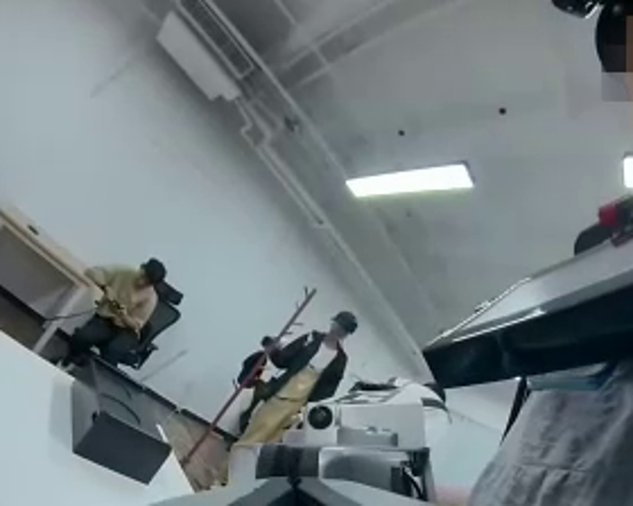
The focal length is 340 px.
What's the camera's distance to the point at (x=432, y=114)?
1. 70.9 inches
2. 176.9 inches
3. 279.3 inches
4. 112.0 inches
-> 4. 112.0 inches
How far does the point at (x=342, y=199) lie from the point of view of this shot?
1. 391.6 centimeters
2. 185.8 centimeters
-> 1. 391.6 centimeters
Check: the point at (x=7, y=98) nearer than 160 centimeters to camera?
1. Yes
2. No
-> 2. No
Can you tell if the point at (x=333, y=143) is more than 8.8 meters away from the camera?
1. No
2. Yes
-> 1. No
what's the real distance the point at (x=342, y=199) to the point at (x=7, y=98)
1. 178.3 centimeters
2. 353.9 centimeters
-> 2. 353.9 centimeters
